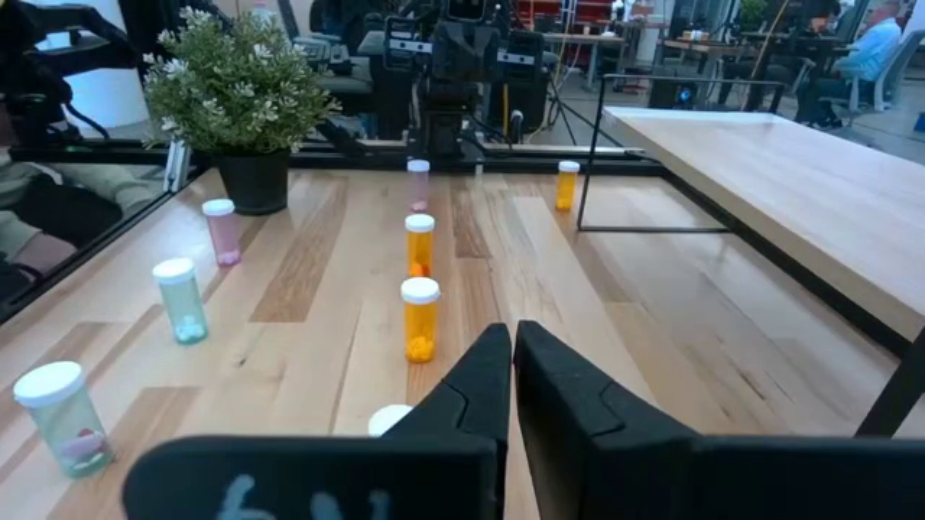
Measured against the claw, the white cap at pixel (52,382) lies left.
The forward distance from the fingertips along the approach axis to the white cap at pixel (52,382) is 10.0 cm.
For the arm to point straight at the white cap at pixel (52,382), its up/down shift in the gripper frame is 8.2 cm down.
